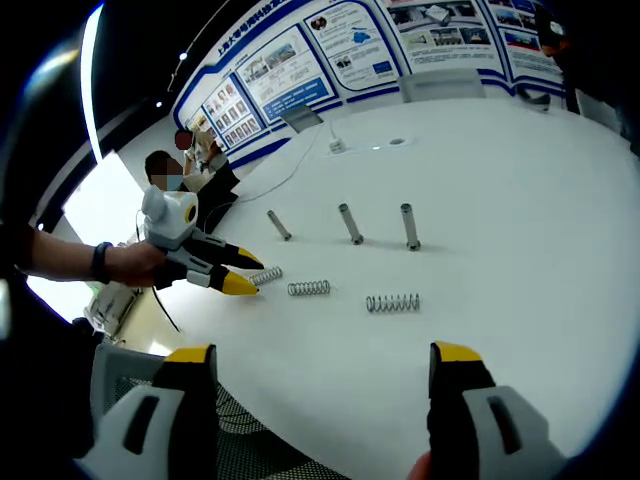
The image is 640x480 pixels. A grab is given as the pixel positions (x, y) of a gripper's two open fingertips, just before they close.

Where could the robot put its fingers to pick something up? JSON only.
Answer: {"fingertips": [[306, 302], [312, 277]]}

